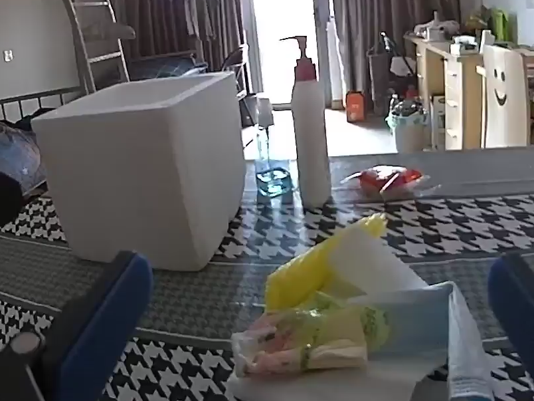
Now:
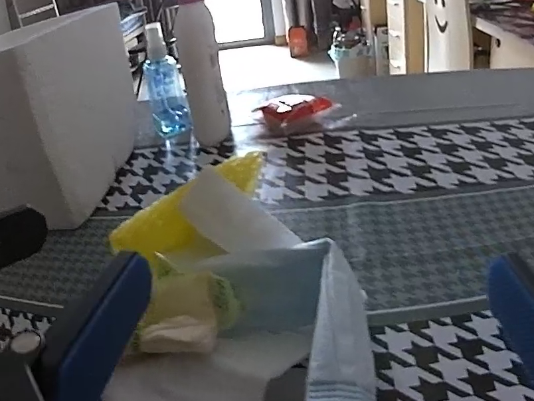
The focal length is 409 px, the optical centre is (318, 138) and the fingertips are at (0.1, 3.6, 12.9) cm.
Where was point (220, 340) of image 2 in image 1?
[369, 360]
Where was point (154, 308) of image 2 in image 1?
[318, 331]
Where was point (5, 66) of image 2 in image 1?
[153, 123]
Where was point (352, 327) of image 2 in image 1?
[475, 343]
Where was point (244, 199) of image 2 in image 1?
[386, 251]
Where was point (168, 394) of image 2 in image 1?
[332, 400]
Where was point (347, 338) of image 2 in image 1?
[474, 349]
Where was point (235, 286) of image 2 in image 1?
[386, 316]
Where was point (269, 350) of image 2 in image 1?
[409, 364]
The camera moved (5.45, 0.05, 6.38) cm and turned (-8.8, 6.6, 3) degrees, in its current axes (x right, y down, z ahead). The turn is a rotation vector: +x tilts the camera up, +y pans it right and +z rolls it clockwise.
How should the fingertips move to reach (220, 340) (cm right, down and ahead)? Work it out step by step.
Match in image 1: (369, 360)
Lens distortion: too large to triangulate
Depth by eye ≈ 16.5 cm
Right of the camera ≈ -4.4 cm
Down from the camera ≈ 9.1 cm
From the fingertips = (right, down, depth) − fingertips = (-4.4, 9.1, 16.5) − (0.1, 3.6, 12.9) = (-4.5, 5.5, 3.6) cm
Is that point where the fingertips would close? no
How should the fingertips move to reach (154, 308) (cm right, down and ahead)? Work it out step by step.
Match in image 1: (318, 331)
Lens distortion: too large to triangulate
Depth by eye ≈ 16.3 cm
Right of the camera ≈ -7.4 cm
Down from the camera ≈ 7.7 cm
From the fingertips = (right, down, depth) − fingertips = (-7.4, 7.7, 16.3) − (0.1, 3.6, 12.9) = (-7.5, 4.1, 3.4) cm
Is that point where the fingertips would close? no
